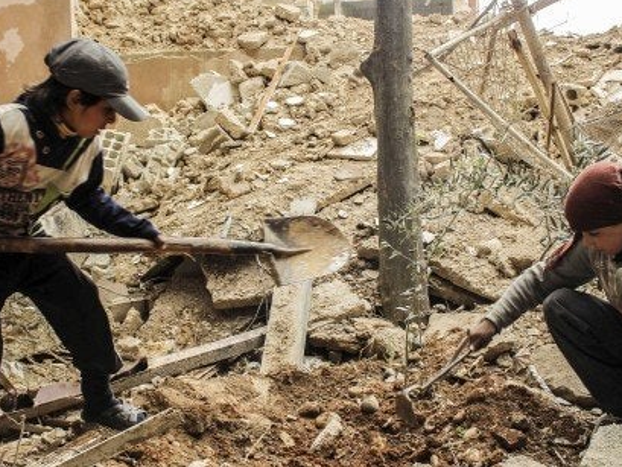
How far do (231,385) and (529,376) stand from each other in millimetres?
1365

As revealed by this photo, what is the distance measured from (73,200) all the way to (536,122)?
4.85 m

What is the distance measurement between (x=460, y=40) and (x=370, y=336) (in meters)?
1.96

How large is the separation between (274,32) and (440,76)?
2.40 m

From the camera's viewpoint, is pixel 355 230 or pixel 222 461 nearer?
pixel 222 461

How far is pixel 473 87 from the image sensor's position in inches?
225

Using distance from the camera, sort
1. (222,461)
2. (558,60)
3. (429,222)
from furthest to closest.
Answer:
(558,60), (429,222), (222,461)

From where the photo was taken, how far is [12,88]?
26.9ft

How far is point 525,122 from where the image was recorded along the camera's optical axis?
22.0ft

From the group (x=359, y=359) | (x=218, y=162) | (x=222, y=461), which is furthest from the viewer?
(x=218, y=162)

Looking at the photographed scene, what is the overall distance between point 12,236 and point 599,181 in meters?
2.08

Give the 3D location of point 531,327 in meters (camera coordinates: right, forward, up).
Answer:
(1.14, 4.44, -0.49)

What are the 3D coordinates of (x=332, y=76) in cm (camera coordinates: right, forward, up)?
(22, 863, 159)

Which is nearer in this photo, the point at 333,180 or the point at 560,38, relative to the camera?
the point at 333,180

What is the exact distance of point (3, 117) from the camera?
2.71 m

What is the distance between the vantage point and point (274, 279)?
4.37 m

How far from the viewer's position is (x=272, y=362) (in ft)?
14.1

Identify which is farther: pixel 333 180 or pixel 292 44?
pixel 292 44

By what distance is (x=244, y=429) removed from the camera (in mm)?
3465

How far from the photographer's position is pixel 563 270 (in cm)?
345

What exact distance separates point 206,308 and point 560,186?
2220mm

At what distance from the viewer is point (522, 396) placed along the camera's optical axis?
362 centimetres

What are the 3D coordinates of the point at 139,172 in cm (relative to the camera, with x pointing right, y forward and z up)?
(-158, 772, 56)
